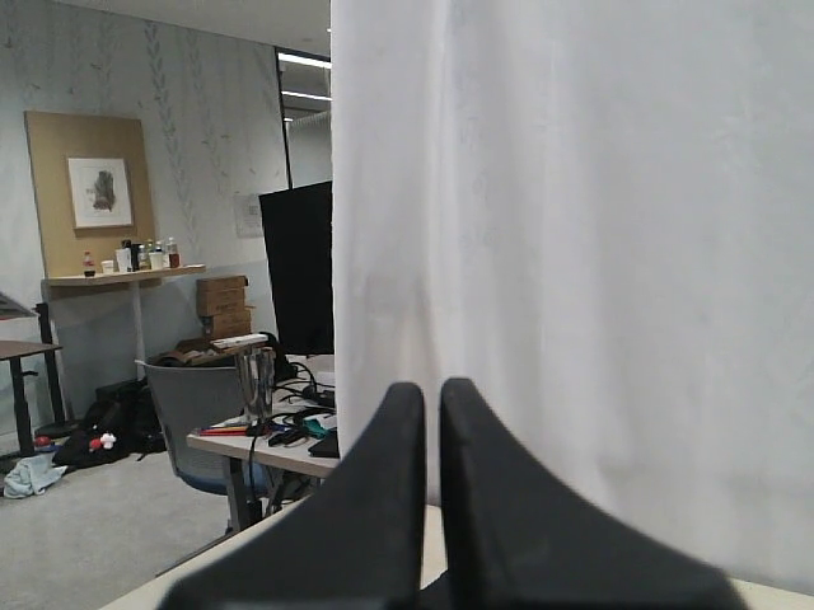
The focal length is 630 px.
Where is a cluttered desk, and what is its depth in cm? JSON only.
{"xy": [261, 439], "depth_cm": 146.6}
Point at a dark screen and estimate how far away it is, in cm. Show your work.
Pixel: (299, 266)
Edge pixels: (295, 189), (298, 354)
Span in pixels = sqrt((298 - 295)^2 + (354 - 189)^2) = 165 px
Physical span ≈ 40.1 cm
Depth = focal length * physical span / span in pixels = 630 * 40.1 / 165 = 153.1 cm
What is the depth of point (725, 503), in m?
0.739
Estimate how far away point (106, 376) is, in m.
5.021
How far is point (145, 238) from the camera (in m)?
5.419
